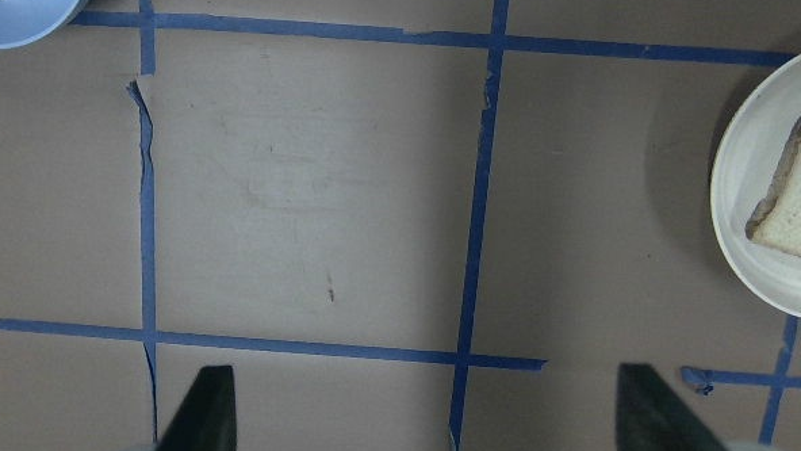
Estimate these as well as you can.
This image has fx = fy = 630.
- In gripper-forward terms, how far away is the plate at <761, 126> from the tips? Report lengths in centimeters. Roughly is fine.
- Approximately 28 centimeters.
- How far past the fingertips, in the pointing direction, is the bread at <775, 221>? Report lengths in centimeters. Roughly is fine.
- Roughly 27 centimeters ahead of the tips.
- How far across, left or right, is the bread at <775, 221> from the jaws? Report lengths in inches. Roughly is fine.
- Should be 10 inches to the right.
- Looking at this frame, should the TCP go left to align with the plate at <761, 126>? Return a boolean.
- False
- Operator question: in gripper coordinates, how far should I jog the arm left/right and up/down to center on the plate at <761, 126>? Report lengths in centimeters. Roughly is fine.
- Move 25 centimeters to the right and 5 centimeters up.
